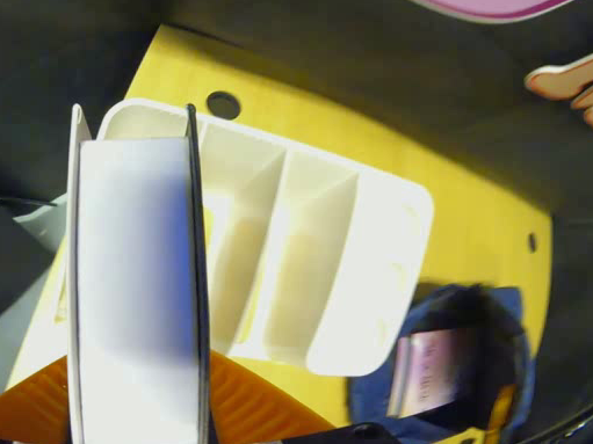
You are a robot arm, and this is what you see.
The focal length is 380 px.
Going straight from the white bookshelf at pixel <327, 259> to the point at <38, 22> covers 45.4 cm.
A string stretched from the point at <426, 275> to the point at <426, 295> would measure 3.9 cm.
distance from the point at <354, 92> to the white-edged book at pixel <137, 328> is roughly 52.8 cm
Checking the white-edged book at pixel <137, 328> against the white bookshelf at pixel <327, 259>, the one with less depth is the white-edged book.
